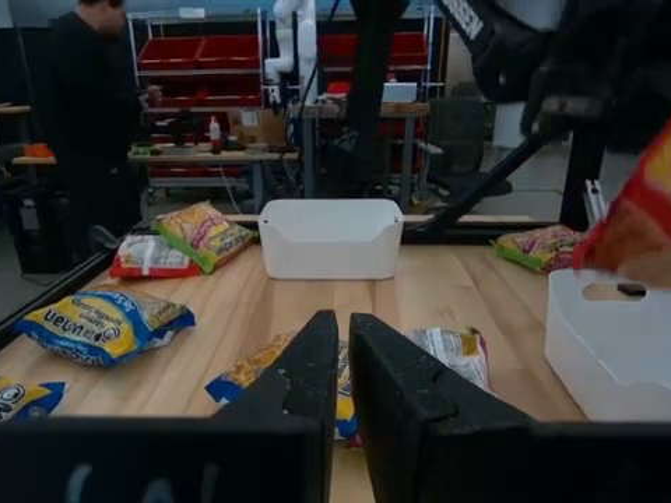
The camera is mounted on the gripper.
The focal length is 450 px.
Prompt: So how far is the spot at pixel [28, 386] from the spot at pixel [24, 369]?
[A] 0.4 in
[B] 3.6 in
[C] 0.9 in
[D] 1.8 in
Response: [B] 3.6 in

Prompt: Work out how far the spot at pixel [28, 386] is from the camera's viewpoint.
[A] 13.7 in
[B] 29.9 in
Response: [A] 13.7 in

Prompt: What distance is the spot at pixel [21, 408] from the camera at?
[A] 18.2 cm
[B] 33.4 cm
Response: [B] 33.4 cm

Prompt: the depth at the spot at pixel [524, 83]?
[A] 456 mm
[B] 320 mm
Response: [A] 456 mm

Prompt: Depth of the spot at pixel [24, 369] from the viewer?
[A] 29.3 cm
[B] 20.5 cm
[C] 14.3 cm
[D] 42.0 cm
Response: [D] 42.0 cm

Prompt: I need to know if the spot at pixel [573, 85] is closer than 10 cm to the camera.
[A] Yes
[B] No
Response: [B] No

